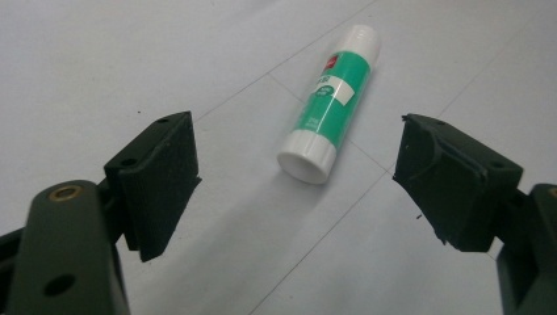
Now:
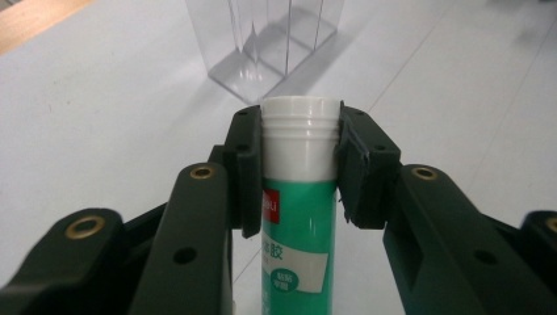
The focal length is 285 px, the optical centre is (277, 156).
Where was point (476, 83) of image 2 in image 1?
out of view
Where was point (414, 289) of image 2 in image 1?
on the gripper
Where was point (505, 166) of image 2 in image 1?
[538, 44]
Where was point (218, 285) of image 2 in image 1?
on the gripper
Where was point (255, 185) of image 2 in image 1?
on the gripper
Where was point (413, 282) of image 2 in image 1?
on the gripper
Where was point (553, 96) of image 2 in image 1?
out of view
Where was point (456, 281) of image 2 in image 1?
on the gripper
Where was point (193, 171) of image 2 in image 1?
on the gripper
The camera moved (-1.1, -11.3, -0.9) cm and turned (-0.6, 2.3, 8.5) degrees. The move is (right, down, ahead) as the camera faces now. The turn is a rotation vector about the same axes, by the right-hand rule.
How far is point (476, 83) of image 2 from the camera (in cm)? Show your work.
Match in image 1: out of view, so can't triangulate
Depth by eye ≈ 24.9 cm
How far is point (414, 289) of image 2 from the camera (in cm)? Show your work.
Match in image 1: it moves with the camera, so can't triangulate
Depth by eye ≈ 6.7 cm
